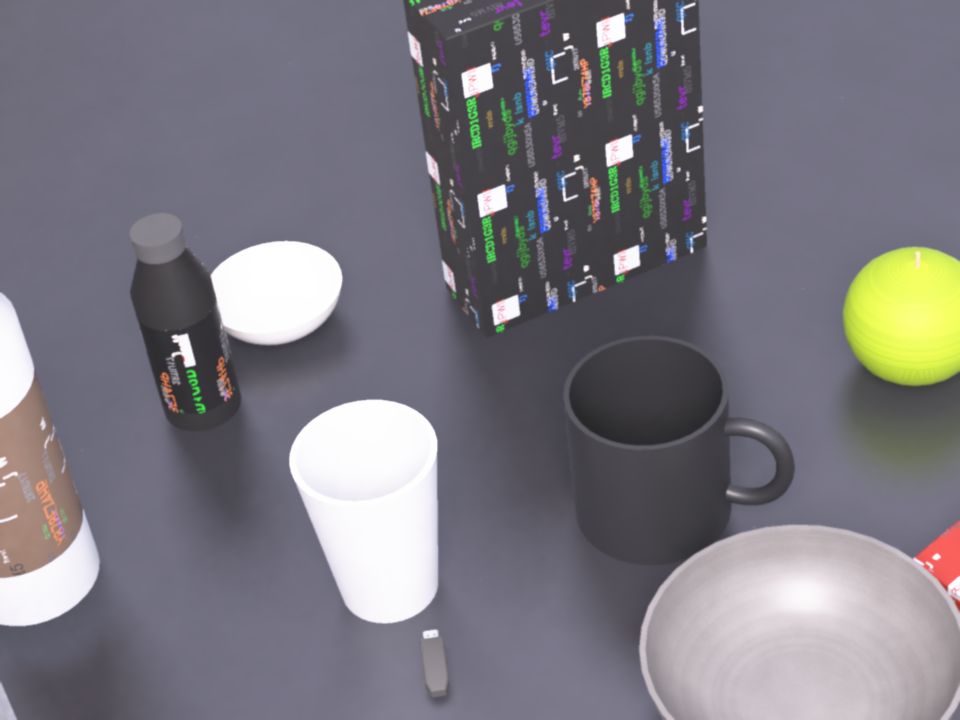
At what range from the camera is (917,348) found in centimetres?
114.8

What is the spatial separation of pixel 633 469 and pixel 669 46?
0.904 ft

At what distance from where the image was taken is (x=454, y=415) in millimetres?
1217

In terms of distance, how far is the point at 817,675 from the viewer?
104.2 cm

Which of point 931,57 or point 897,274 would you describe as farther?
point 931,57

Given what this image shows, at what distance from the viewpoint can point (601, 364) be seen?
1119 millimetres

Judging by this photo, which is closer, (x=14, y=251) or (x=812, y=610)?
(x=812, y=610)

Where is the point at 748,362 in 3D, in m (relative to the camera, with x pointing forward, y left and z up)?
(1.225, -0.162, -0.002)

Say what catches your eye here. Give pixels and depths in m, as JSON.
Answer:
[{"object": "mug", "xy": [659, 481], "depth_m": 1.069}, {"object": "cup", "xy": [381, 532], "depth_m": 1.042}]

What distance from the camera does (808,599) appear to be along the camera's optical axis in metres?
1.067

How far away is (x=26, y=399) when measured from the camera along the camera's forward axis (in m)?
1.046

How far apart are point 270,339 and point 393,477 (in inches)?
7.33

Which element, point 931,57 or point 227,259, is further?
point 931,57

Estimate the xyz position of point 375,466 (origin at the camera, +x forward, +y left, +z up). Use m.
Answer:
(1.103, 0.057, -0.058)

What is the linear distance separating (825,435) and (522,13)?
0.980 feet

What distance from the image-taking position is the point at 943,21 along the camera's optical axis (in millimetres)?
1467

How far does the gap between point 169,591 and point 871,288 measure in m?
0.435

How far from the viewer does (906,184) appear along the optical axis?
1.334 m
